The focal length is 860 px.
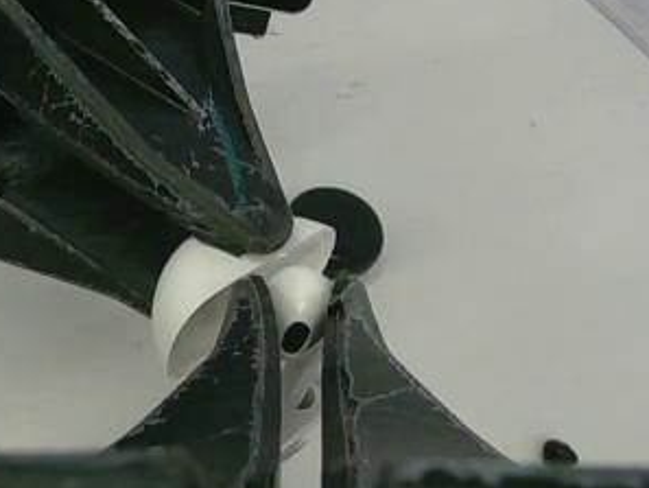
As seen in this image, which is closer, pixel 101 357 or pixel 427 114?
pixel 101 357

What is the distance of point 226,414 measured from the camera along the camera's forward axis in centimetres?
8.8

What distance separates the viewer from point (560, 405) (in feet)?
1.289

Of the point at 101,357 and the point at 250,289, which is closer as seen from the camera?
the point at 250,289

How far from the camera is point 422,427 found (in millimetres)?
85

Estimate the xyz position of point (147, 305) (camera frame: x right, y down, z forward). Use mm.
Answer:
(-35, 12, 171)

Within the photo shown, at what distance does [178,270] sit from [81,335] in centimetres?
21.1

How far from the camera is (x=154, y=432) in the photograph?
84 millimetres

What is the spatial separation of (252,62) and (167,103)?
318mm

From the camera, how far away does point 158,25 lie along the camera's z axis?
19.4cm

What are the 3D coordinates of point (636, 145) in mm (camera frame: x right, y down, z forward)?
(196, -62, 532)

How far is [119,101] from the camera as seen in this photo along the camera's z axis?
16.7cm

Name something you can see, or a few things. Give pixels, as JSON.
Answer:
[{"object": "tiny glossy white earbud", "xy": [302, 311]}, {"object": "black disc", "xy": [346, 228]}]

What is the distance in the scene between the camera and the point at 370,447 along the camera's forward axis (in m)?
0.078

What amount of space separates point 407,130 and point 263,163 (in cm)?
32.2

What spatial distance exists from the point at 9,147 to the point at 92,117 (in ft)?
0.146

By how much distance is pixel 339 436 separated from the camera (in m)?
0.084

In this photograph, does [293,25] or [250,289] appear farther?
[293,25]
